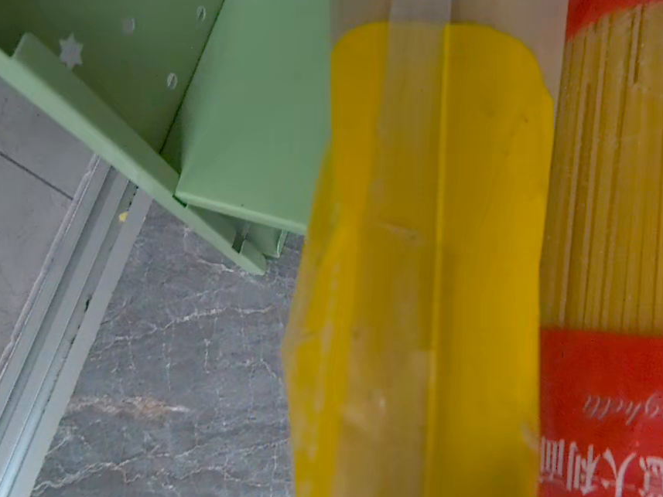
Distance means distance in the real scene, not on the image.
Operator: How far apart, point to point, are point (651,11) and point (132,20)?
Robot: 17.2 cm.
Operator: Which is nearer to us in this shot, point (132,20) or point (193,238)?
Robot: Point (132,20).
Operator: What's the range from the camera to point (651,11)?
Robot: 16.2 cm.
